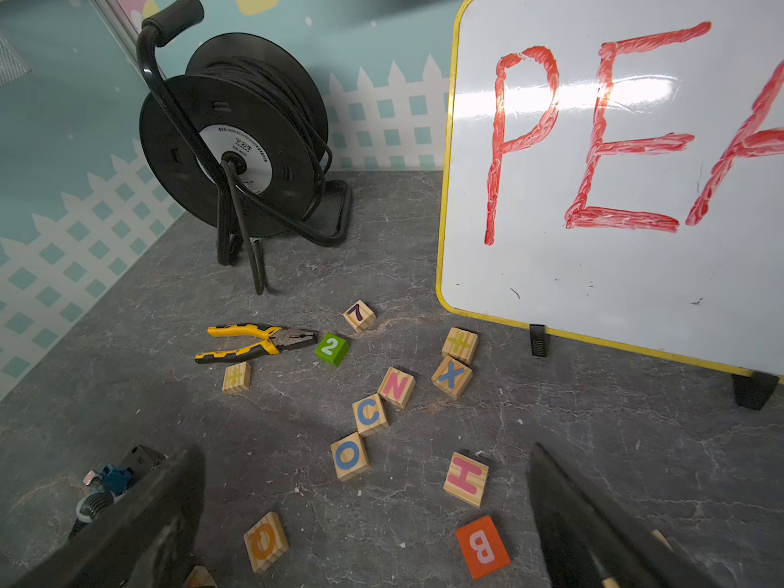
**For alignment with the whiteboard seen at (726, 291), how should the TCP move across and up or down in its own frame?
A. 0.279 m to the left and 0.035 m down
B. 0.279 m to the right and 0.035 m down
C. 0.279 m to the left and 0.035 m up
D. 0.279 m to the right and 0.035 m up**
B

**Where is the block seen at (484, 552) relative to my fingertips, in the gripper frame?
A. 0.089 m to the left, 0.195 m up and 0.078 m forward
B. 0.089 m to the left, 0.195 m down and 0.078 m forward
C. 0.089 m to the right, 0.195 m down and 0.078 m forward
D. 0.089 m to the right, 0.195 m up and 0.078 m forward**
C

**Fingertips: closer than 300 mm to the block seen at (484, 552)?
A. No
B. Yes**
B

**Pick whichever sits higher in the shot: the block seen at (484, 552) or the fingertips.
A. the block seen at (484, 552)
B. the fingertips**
B

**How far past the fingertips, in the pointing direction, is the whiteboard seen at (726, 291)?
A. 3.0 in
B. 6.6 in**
B

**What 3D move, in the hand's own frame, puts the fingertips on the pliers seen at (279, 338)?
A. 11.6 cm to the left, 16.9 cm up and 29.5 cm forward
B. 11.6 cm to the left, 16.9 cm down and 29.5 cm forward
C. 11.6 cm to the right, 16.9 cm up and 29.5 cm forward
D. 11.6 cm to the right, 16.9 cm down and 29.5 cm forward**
B

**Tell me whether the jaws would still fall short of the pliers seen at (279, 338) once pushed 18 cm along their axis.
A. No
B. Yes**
B

